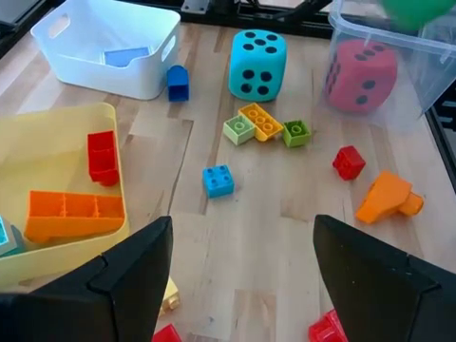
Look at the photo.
How far apart are the fingertips and the red block at (350,162)? Tell me briefly.
Answer:
Close to 322 millimeters.
How far apart are the fingertips and the die at (258,53)? Tell me briefly.
Answer:
Close to 380 millimeters.
How far apart are the fingertips and the blue block at (218,181)? Tell me briefly.
Answer:
Close to 264 millimeters.
